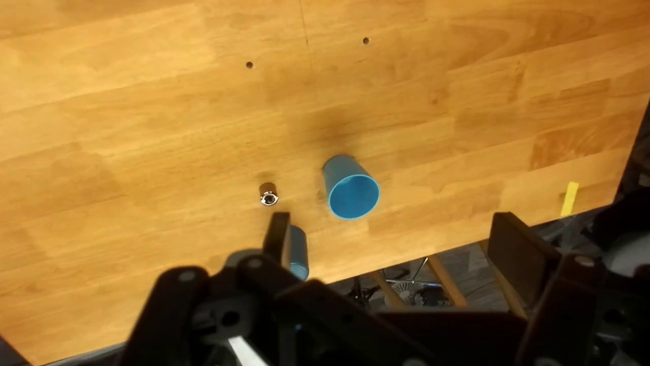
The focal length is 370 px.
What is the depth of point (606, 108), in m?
0.650
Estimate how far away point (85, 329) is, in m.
0.662
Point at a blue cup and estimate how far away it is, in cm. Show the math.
Position in the image: (355, 188)
Edge pixels: (324, 165), (368, 212)
Size in the image = sqrt((368 - 324)**2 + (212 - 165)**2) = 64 px
Actual size ~ 9.8 cm
Depth = focal length * actual size / size in the image = 370 * 9.8 / 64 = 56.7 cm
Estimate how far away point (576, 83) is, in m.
0.609
